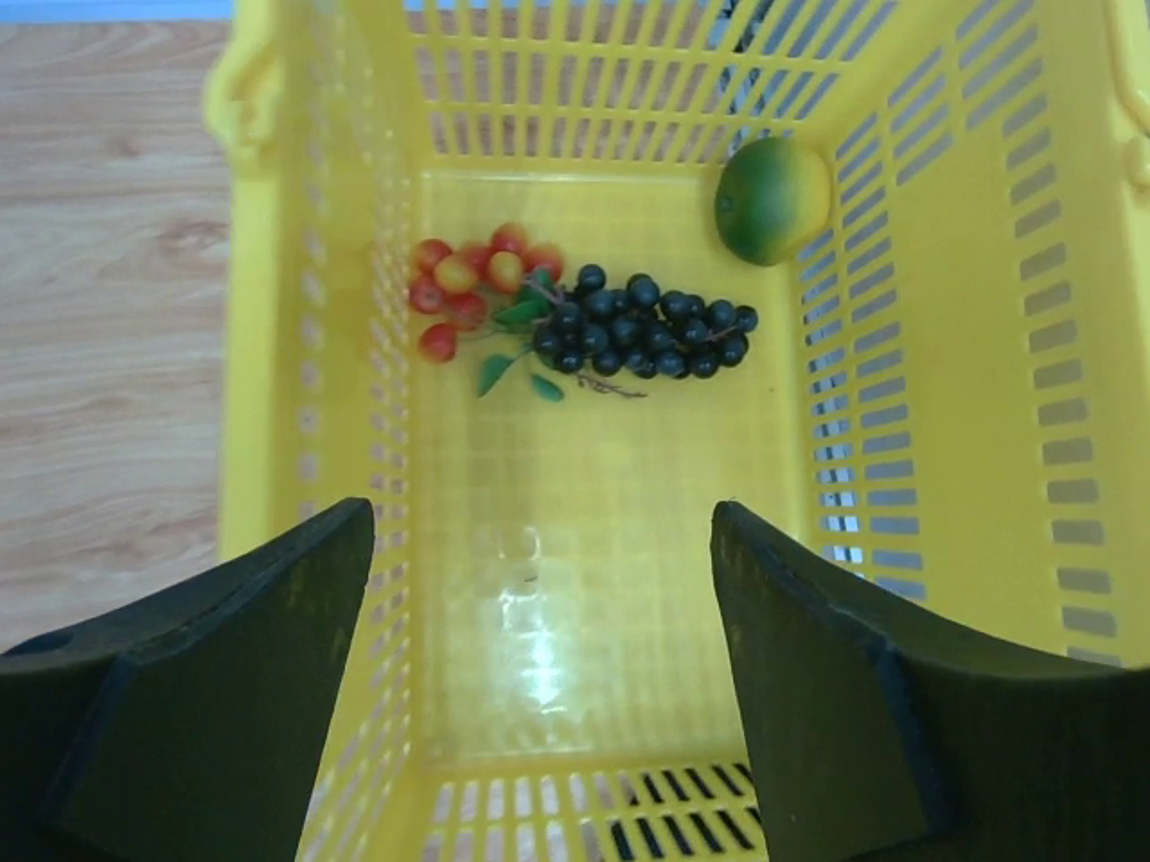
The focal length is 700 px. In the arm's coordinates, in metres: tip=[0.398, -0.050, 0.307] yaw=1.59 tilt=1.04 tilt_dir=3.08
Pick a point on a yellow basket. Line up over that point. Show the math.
Yellow basket: pixel (931, 413)
Going straight down, the gripper lands at: (493, 537)
Gap right in the image ≈ 0.211 m
Gap up in the image ≈ 0.059 m
Image right, in the arm's axes = (cos(yaw), sin(yaw)) = (cos(1.59), sin(1.59)) = (-0.019, 1.000)
Image up, in the arm's axes = (-sin(yaw), cos(yaw)) = (-1.000, -0.019)
Move = gap right × image right + gap up × image up = 0.211 × (-0.019, 1.000) + 0.059 × (-1.000, -0.019) = (-0.063, 0.210) m
Goal = tip + move = (0.398, -0.050) + (-0.063, 0.210) = (0.335, 0.160) m
Length of the move = √((-0.063)² + 0.210²) = 0.219 m
Already lined up (within 0.02 m)? 0.219 ≥ 0.02, so no
